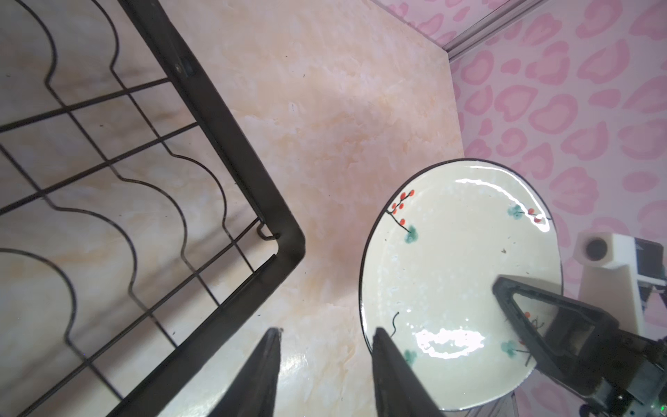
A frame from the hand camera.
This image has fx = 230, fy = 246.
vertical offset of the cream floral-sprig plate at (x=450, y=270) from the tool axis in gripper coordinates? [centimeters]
5.2 cm down.

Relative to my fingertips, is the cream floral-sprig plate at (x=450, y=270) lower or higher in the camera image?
Higher.

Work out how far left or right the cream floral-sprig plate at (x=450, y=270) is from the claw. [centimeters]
11.1 cm to the right.

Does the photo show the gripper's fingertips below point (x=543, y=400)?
No.

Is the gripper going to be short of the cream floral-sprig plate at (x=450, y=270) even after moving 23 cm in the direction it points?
No.

